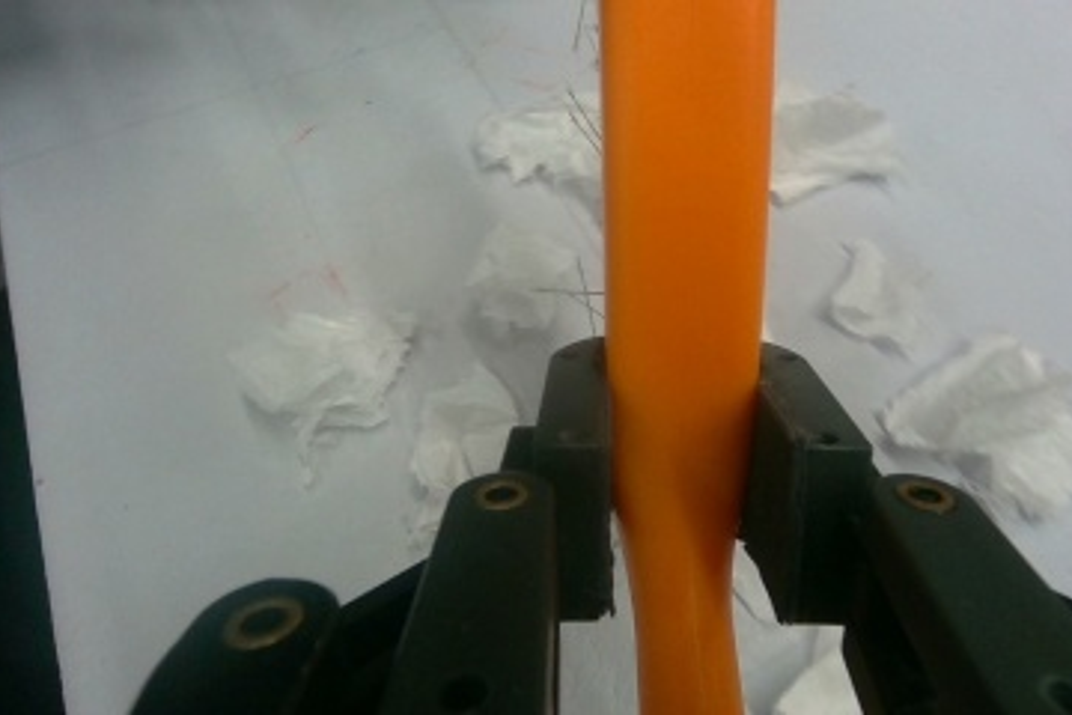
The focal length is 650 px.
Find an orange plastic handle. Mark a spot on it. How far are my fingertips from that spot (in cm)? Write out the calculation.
Where the fingertips would meet: at (666, 394), depth ≈ 11.2 cm
Orange plastic handle: at (689, 49), depth ≈ 7.7 cm
Ahead = object depth − fingertip depth = 7.7 − 11.2 = -3.5 cm
Right of the fingertips ≈ 0.0 cm
Down from the fingertips ≈ -4.3 cm
Straight-line distance = √(ahead² + right² + down²) = √((-3.5)² + 0.0² + (-4.3)²) = 5.5 cm
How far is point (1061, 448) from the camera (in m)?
0.212
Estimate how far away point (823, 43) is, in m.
0.309
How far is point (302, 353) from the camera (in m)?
0.224
